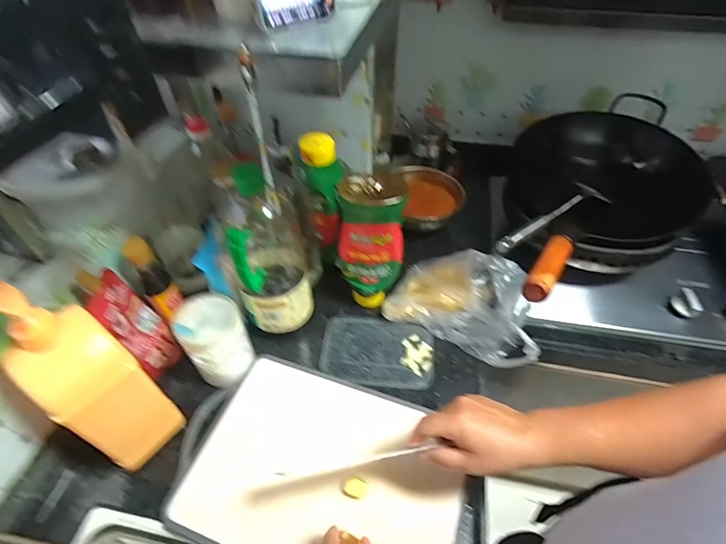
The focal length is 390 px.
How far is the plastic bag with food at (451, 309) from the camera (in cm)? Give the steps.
Edges: (394, 289), (540, 355)
Physical size ≈ 25.0 cm
Apparent size = √((540 - 394)² + (355 - 289)²) = 160 px
Distance from the camera = focal length × physical size / apparent size = 390 × 25.0 / 160 = 60.9 cm
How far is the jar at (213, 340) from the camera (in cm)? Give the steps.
Edges: (187, 297), (241, 378)
Physical size ≈ 14.0 cm
Apparent size = √((241 - 187)² + (378 - 297)²) = 97 px
Distance from the camera = focal length × physical size / apparent size = 390 × 14.0 / 97 = 56.3 cm
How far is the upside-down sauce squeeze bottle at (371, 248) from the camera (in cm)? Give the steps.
Edges: (372, 174), (370, 308)
Physical size ≈ 20.9 cm
Apparent size = √((372 - 370)² + (308 - 174)²) = 134 px
Distance from the camera = focal length × physical size / apparent size = 390 × 20.9 / 134 = 60.8 cm
